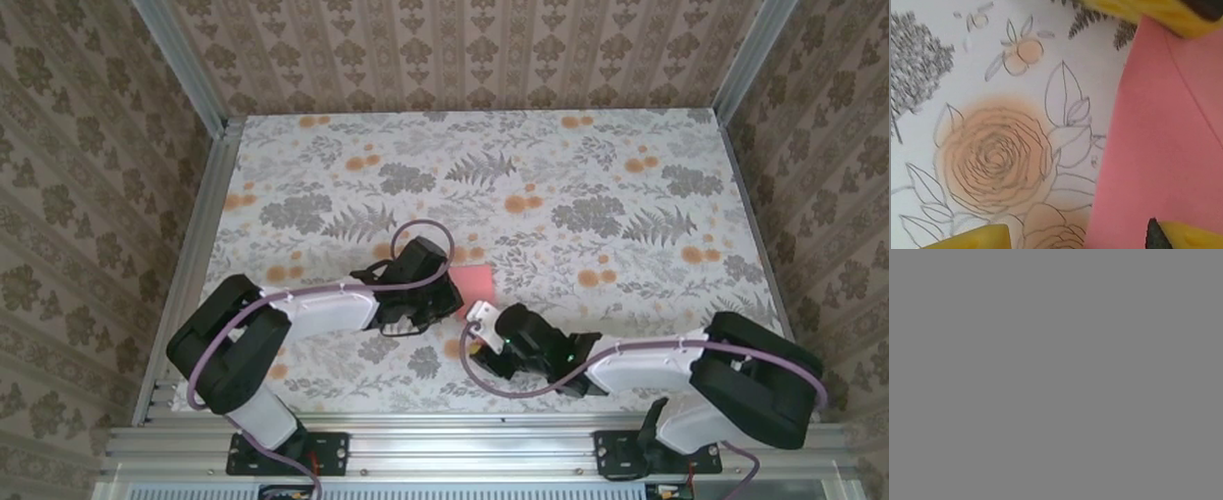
Question: What's the forward offset of the orange printed flower at pixel [998, 156] from the fingertips along the tool axis? Answer in mm. No need to be exact. Just the number.
Answer: 49

Question: What lateral correction lines the TCP up with the orange printed flower at pixel [998, 156]? Answer in mm. No need to be exact. Just the number. Positive means right.
Answer: -29

